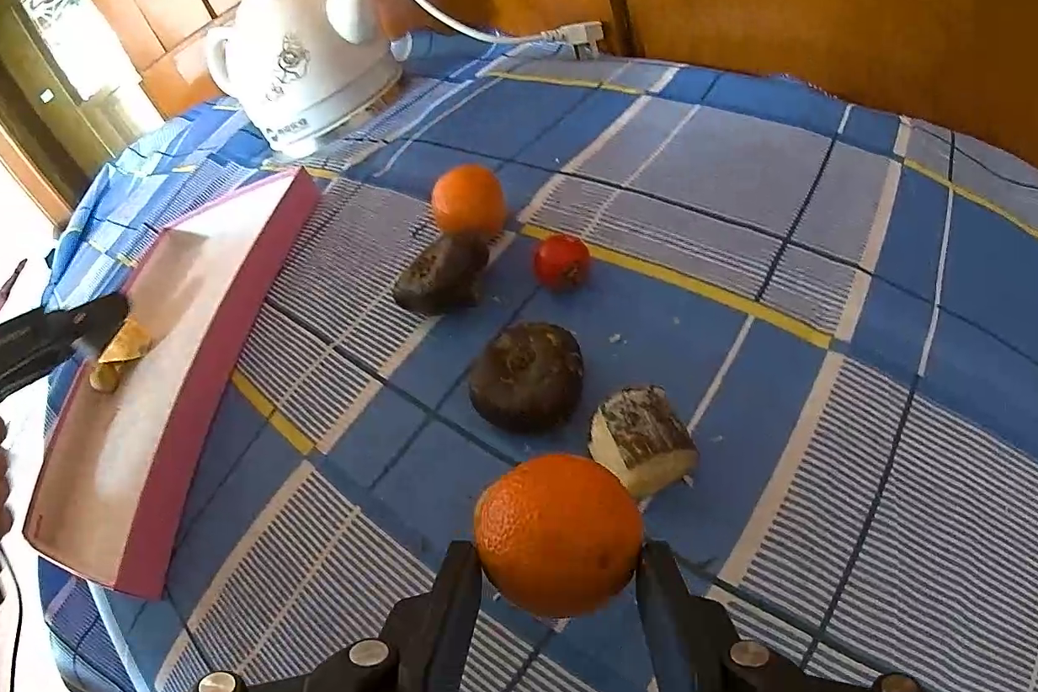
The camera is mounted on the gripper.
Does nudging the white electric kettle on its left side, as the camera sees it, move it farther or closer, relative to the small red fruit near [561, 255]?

Closer.

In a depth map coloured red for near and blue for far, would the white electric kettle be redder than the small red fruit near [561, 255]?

No.

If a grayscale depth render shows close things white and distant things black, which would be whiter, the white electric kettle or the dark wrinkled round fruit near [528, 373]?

The dark wrinkled round fruit.

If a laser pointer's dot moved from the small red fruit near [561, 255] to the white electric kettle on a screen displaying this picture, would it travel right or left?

Left.

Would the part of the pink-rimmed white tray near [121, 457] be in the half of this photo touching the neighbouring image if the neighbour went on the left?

Yes.

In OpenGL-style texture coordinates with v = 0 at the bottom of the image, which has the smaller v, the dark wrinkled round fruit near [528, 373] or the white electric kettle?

The dark wrinkled round fruit.

